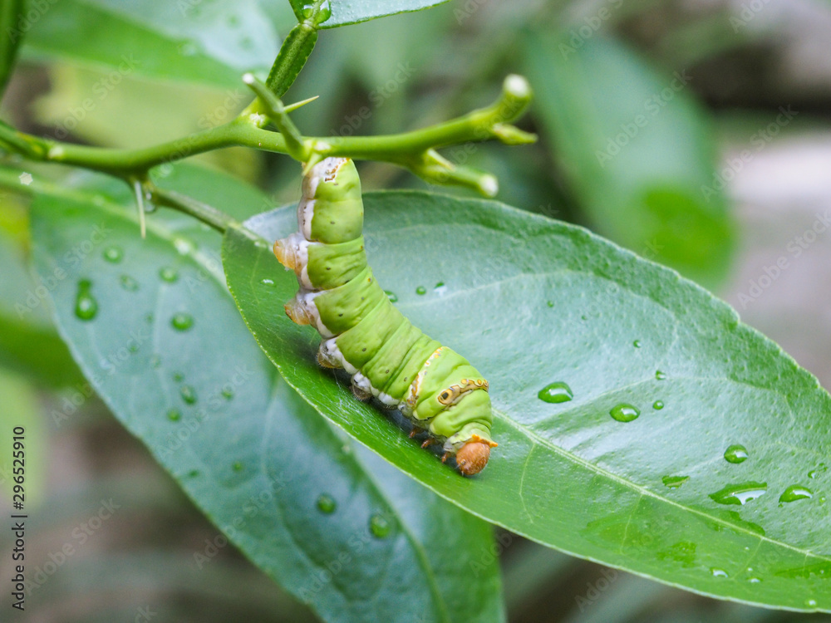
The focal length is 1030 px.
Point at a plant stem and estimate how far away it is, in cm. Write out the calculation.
Location: (194, 208)
Edge pixels: (150, 191), (236, 225)
Span in the image = √((236 - 150)² + (225 - 191)²) = 92 px
True span ≈ 1.1 cm
Distance from the camera = focal length × true span / span in the image = 1030 × 1.1 / 92 = 12.3 cm
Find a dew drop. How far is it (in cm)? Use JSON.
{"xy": [740, 493], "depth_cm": 10.2}
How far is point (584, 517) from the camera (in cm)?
10.0
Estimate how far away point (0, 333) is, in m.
0.173
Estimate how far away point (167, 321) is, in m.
0.130
